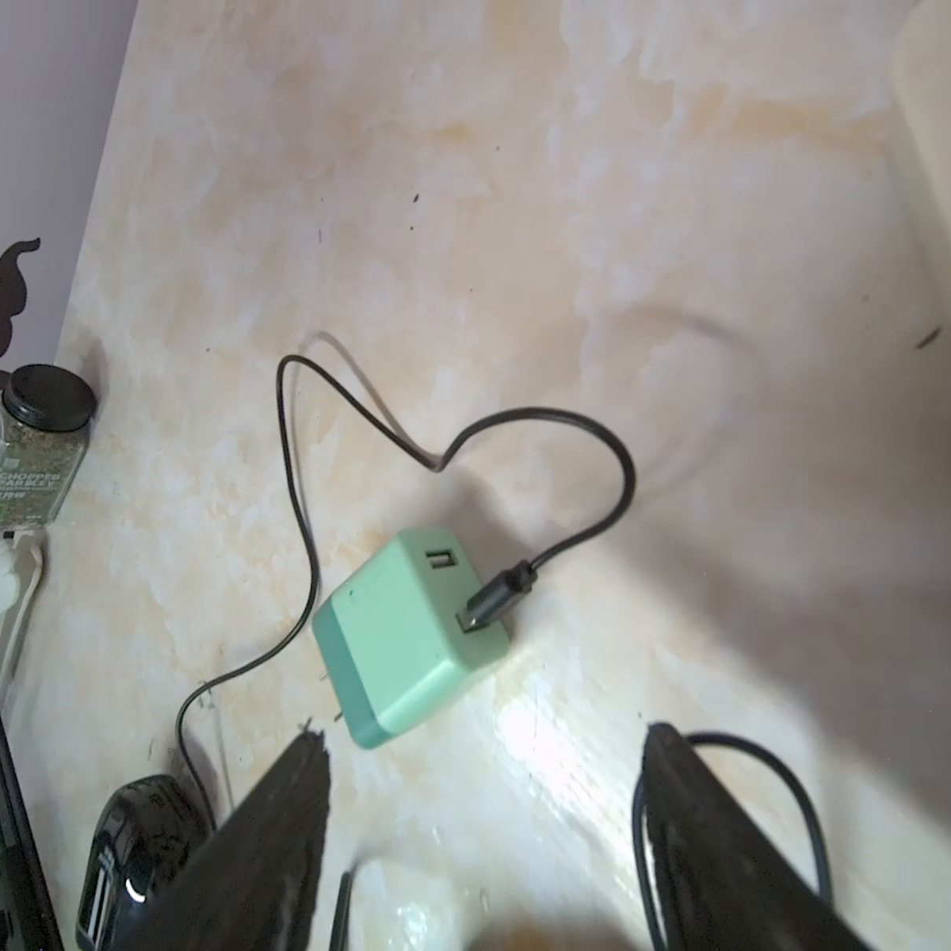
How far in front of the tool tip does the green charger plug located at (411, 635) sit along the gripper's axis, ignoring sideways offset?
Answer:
The forward distance from the fingertips along the tool axis to the green charger plug located at (411, 635) is 4.1cm.
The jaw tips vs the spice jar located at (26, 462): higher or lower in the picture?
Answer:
In the picture, the jaw tips appear lower than the spice jar located at (26, 462).
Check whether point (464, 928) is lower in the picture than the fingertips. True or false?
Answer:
True.
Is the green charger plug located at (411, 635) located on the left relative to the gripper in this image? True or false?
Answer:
true
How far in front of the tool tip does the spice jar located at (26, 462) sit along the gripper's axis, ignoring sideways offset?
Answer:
The gripper's remaining advance to be level with the spice jar located at (26, 462) is 22.5cm.
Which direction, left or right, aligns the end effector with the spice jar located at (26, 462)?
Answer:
Relative to my fingers, the spice jar located at (26, 462) is on my left.
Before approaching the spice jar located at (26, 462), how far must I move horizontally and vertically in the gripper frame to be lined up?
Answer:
The sideways and vertical offset from the gripper's axis to the spice jar located at (26, 462) is 28.2cm left and 6.0cm down.
